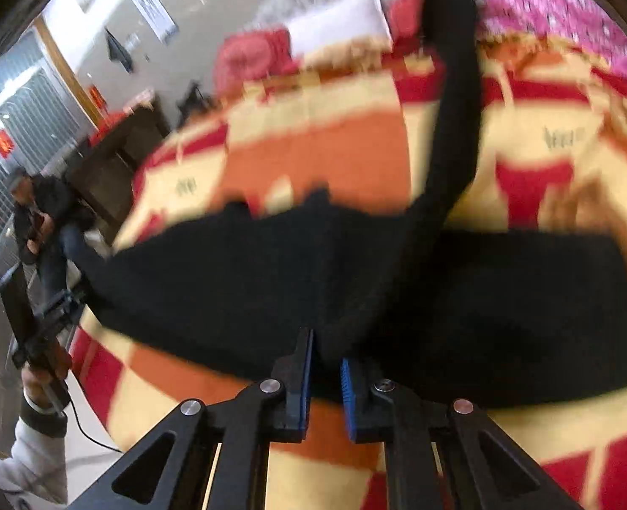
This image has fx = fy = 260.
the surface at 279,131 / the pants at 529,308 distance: 0.327m
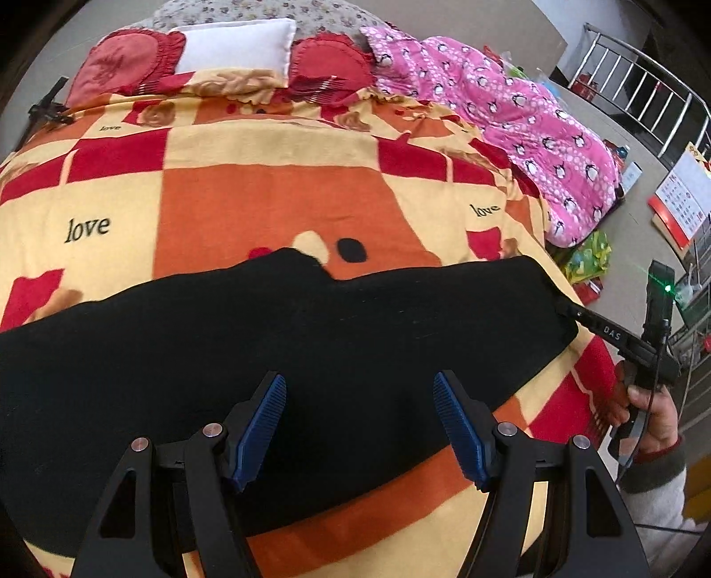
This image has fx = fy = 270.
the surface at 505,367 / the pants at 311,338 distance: 0.155m
